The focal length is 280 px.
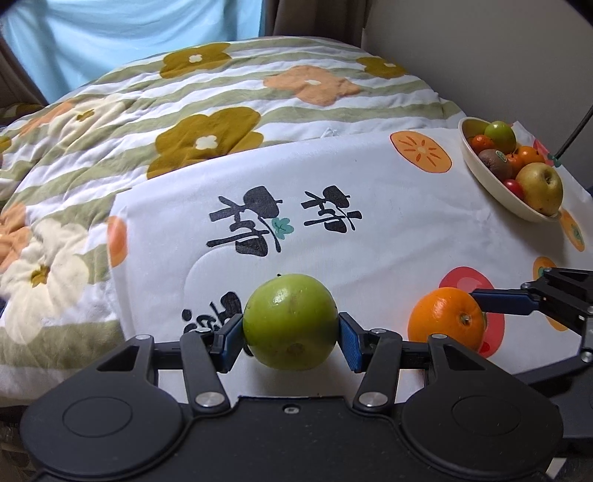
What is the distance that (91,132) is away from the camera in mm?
544

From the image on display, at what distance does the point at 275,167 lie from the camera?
25.2 cm

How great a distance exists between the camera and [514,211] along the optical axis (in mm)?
245

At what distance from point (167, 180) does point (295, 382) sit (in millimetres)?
206

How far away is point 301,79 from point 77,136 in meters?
0.673

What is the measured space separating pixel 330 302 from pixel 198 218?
13.7cm

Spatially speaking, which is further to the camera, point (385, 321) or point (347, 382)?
point (385, 321)

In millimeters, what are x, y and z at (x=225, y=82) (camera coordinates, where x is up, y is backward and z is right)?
(511, -674, -192)

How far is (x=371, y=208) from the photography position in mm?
236

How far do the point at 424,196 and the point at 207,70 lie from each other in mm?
825

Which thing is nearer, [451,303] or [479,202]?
[451,303]

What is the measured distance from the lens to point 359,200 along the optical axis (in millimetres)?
239

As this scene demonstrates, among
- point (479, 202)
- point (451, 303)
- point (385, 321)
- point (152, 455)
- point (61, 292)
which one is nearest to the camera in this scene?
point (152, 455)

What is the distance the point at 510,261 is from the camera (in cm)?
22.3

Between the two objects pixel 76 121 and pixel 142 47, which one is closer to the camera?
pixel 76 121

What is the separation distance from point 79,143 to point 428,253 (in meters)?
0.806

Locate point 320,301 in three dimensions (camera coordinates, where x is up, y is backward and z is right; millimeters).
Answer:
(-20, -125, 13)

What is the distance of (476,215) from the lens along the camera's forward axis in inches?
9.78

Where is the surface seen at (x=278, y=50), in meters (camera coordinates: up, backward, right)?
(0.758, -0.809, -0.050)

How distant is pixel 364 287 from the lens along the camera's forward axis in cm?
19.7

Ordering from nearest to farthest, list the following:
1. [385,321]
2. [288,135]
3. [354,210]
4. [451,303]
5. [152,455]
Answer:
[152,455]
[451,303]
[385,321]
[354,210]
[288,135]

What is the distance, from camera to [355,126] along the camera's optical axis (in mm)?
606

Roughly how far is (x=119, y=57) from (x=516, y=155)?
148.4 cm
